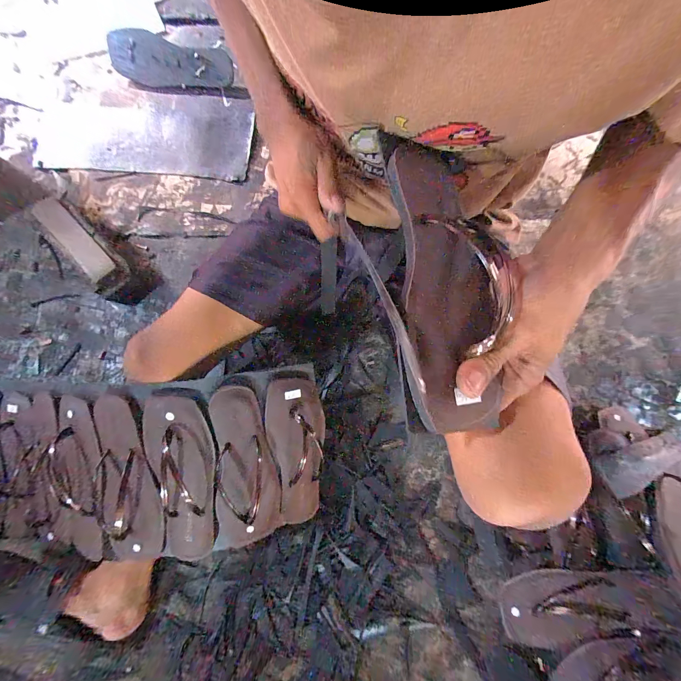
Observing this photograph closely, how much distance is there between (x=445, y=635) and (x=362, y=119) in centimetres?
80.1

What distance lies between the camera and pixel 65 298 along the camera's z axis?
2.108 ft

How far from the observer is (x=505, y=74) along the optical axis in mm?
192

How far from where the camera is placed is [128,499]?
1.456 feet

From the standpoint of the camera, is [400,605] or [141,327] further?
[141,327]

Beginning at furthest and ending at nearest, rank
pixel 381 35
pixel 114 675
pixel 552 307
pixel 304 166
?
pixel 114 675
pixel 304 166
pixel 552 307
pixel 381 35

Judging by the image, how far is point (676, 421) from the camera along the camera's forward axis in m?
0.638

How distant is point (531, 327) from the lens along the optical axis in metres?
0.221

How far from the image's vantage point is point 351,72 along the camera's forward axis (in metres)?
0.231

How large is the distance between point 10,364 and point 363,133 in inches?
30.71

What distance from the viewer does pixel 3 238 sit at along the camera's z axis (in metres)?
0.645

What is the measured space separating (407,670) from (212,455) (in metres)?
0.525

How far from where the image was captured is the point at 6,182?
0.650 m

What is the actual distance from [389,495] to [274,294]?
0.438m

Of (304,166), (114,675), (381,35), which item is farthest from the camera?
(114,675)

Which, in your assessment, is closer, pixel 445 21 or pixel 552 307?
pixel 445 21

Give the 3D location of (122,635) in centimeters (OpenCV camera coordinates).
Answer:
(-35.4, 47.8, 50.9)

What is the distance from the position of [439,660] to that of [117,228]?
1.035 m

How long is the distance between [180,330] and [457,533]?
2.018 ft

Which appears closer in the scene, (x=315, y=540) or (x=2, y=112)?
(x=315, y=540)

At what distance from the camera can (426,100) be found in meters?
0.223

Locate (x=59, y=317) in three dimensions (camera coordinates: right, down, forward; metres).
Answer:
(-0.567, -0.047, 0.634)

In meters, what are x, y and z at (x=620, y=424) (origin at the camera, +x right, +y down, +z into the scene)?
(0.534, 0.160, 0.600)
